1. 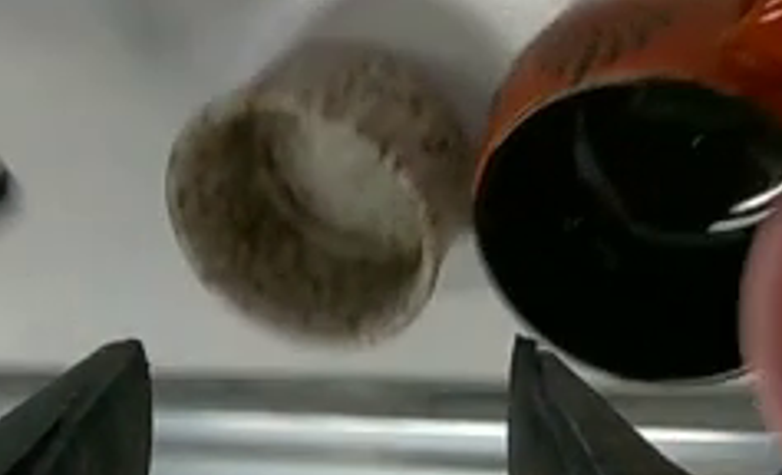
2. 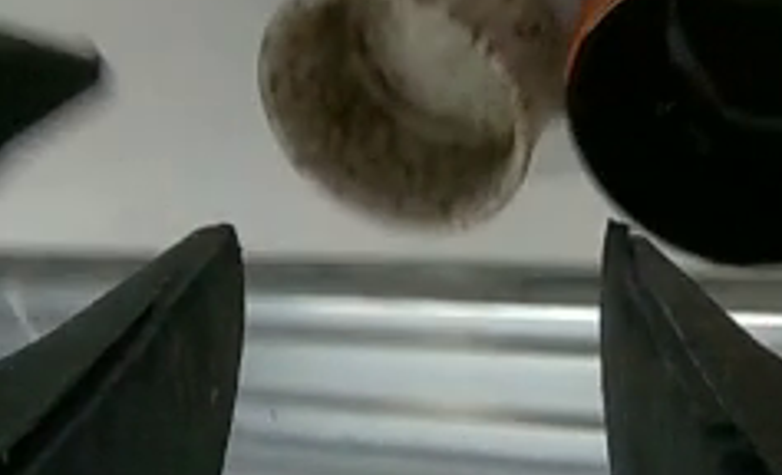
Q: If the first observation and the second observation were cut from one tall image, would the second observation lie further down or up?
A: down
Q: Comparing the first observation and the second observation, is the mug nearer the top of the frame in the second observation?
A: yes
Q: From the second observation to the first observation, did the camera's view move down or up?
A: up
